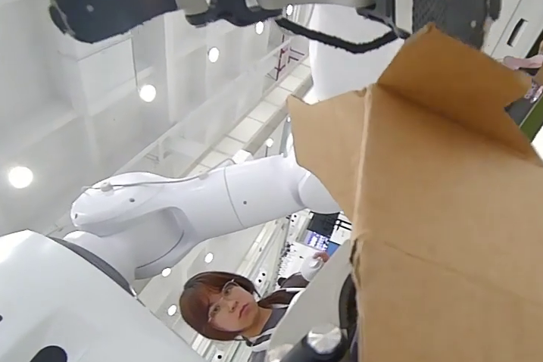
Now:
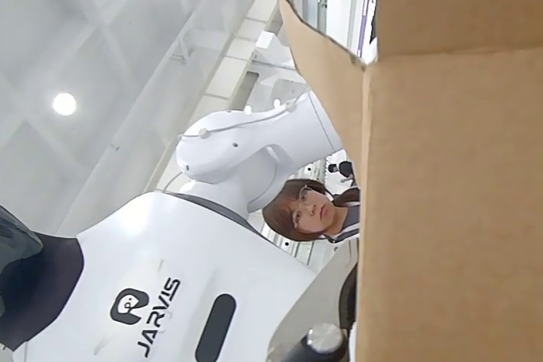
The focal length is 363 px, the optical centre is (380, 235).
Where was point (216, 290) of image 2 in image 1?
[46, 339]
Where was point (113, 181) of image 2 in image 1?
hidden
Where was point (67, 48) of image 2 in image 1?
[41, 128]
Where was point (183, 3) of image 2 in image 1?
[171, 113]
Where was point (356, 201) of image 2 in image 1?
[283, 303]
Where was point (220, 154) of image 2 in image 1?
[113, 206]
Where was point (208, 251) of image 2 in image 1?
[55, 295]
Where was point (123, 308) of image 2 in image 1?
out of view
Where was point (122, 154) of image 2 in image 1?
[62, 237]
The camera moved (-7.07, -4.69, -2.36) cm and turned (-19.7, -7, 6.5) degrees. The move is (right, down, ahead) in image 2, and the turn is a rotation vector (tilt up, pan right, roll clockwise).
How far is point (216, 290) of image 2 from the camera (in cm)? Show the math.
Same point in image 1: (46, 339)
Lens distortion: too large to triangulate
Depth by eye: about 35.9 cm
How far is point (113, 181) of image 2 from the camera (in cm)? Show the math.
Same point in image 1: hidden, so can't triangulate
Depth by eye: about 415.7 cm
